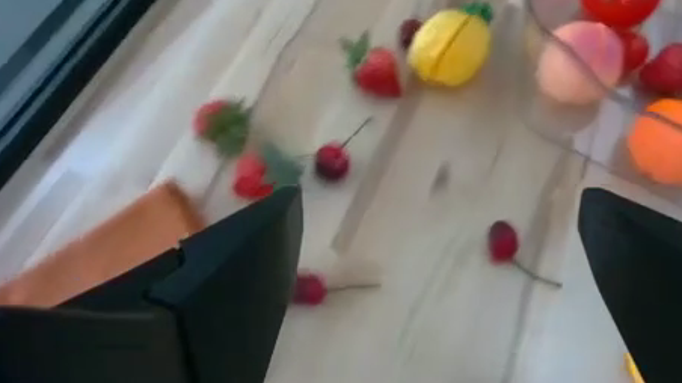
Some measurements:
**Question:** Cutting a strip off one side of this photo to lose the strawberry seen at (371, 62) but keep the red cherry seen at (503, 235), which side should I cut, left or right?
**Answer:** left

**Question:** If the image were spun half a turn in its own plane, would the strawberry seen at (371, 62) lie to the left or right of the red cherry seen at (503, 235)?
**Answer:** right

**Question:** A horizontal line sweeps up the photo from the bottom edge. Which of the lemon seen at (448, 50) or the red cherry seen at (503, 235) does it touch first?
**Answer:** the red cherry

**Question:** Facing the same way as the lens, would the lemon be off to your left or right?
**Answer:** right

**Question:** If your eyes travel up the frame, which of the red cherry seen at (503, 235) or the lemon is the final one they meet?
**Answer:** the lemon

